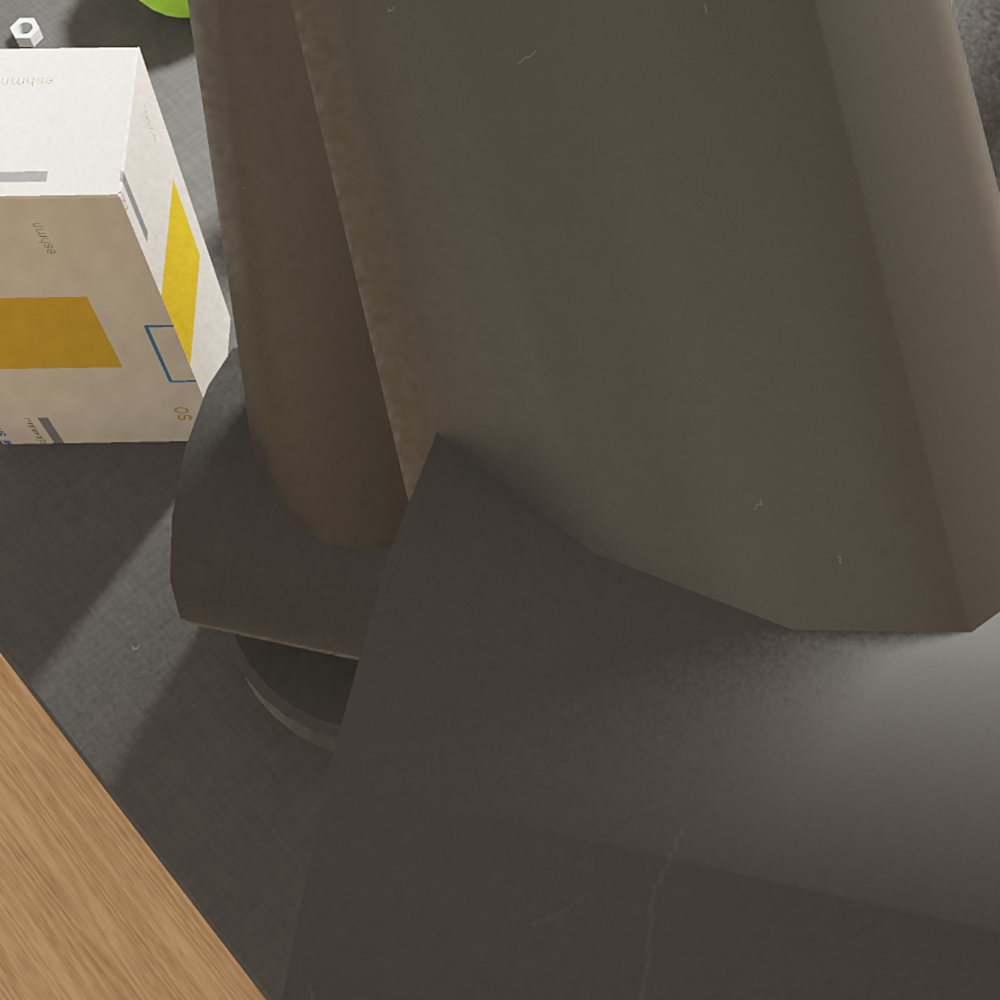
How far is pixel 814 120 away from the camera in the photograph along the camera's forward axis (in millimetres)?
131

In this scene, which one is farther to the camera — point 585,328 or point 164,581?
point 164,581

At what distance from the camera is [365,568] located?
1.362 feet

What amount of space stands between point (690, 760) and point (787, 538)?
24mm

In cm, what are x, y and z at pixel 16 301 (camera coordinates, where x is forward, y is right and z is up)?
(47.4, -17.6, 7.2)

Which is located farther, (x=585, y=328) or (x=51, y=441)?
(x=51, y=441)

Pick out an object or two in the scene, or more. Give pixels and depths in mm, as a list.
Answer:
- nut (24, 28): 674 mm

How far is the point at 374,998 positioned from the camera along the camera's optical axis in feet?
0.40

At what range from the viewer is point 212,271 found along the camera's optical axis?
0.56 m

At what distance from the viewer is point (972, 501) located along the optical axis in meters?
0.13

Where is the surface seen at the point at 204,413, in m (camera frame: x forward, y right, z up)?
(0.424, -0.096, 0.028)

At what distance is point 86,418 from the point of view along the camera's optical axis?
556 mm

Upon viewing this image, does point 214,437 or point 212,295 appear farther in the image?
point 212,295

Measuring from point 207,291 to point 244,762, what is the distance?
0.20m

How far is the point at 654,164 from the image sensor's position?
0.13 metres

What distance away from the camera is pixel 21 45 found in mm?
671

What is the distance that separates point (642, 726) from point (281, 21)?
19.9 centimetres

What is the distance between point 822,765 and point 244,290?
260 mm
